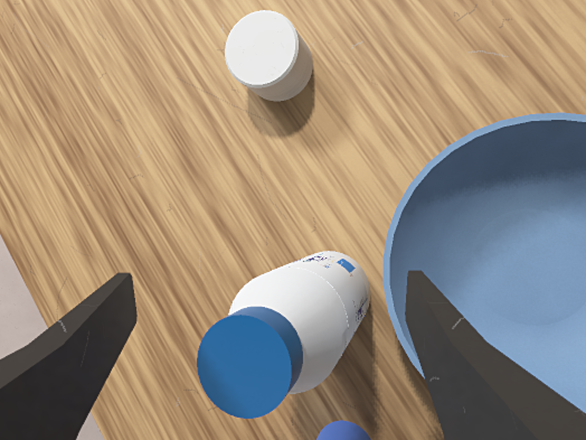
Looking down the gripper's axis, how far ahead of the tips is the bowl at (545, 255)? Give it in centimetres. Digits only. 8.6
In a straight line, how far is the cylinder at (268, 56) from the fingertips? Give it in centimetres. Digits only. 14.3
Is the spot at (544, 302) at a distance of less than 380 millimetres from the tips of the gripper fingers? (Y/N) Y
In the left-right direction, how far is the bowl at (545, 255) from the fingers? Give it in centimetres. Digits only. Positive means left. -13.0
